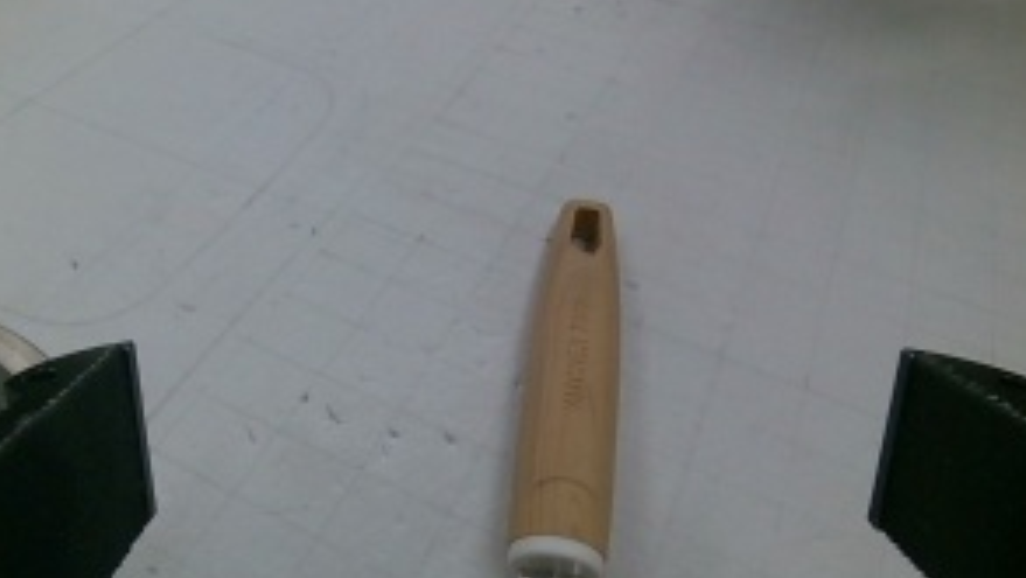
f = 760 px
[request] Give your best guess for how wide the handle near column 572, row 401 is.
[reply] 2.2 cm
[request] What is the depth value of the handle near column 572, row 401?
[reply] 18.0 cm
